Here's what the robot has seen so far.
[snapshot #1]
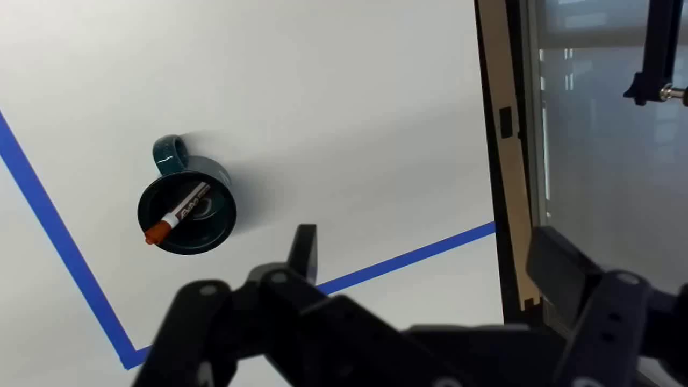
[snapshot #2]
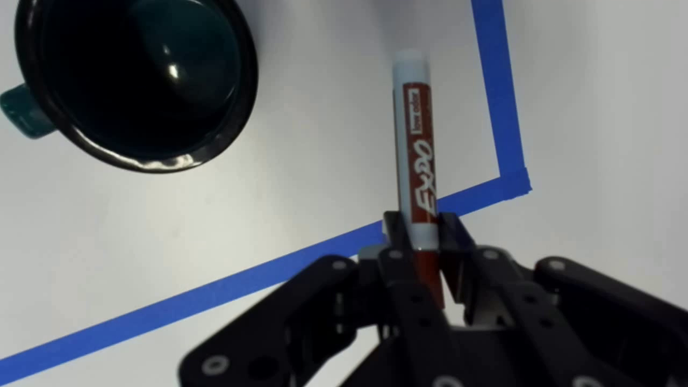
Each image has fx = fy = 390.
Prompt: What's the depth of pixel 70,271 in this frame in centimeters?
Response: 30.5cm.

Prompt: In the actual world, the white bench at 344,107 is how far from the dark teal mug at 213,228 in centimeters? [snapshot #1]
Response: 23.9cm.

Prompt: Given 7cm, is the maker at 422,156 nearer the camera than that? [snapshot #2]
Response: Nope.

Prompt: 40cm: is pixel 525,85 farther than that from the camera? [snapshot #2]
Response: Nope.

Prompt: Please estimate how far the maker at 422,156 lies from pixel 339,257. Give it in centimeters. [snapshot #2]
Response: 6.5cm.

